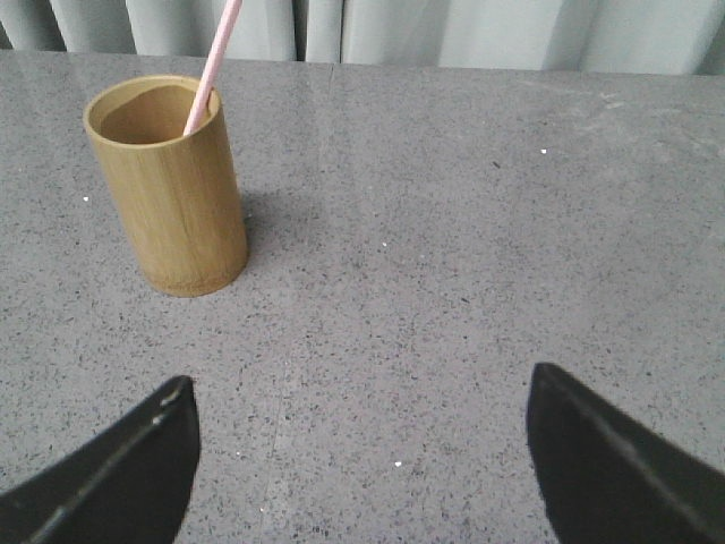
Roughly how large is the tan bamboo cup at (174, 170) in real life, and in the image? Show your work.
Physical span ≈ 14.9 cm
Edges: (139, 78), (220, 288)
Span in the image = √((220 - 139)² + (288 - 78)²) = 225 px
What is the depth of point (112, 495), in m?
0.077
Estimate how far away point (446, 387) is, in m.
0.355
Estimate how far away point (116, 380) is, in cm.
35.2
